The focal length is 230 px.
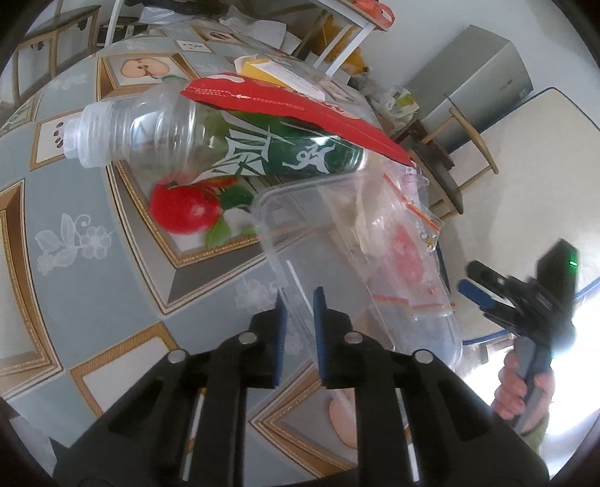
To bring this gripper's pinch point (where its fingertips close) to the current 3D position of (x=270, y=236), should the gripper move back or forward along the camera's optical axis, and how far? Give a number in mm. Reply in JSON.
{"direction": "forward", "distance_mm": 36}

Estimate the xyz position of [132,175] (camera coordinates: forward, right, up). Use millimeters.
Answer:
(126, -118, 44)

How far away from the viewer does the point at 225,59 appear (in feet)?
0.932

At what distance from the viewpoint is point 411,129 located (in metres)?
1.394

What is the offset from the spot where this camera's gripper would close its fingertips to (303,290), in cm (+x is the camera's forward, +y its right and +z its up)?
(2.9, 0.2, -0.2)

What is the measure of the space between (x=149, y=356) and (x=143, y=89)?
24.7cm

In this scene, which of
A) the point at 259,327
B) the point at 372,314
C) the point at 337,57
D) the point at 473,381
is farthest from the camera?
the point at 473,381

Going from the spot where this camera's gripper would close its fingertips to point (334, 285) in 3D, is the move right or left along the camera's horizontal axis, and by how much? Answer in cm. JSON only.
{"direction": "right", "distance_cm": 2.6}

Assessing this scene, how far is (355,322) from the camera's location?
17.0cm

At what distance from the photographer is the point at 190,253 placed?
128mm

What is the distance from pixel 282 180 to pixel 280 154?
0.053 meters

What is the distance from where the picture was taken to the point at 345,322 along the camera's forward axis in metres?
0.089

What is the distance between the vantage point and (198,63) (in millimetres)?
238

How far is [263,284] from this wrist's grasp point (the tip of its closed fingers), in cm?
2.9

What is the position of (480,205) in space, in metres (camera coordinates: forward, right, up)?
(1.268, 1.276, 0.235)

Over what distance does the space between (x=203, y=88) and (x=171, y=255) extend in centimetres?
9.5

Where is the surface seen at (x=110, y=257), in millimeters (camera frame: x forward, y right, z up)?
(97, -108, -11)

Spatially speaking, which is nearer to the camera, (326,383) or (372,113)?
(326,383)

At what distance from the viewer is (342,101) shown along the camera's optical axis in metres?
0.443

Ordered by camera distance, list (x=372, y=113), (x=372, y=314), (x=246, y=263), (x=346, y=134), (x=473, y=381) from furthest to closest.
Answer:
1. (x=473, y=381)
2. (x=372, y=113)
3. (x=372, y=314)
4. (x=246, y=263)
5. (x=346, y=134)

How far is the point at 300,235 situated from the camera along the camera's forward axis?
182mm

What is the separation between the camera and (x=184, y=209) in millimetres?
139

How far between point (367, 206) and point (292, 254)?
0.099 metres

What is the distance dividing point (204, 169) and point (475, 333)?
1.630m

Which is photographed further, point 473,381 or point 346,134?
point 473,381

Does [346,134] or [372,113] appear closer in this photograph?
[346,134]

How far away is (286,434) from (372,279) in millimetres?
149
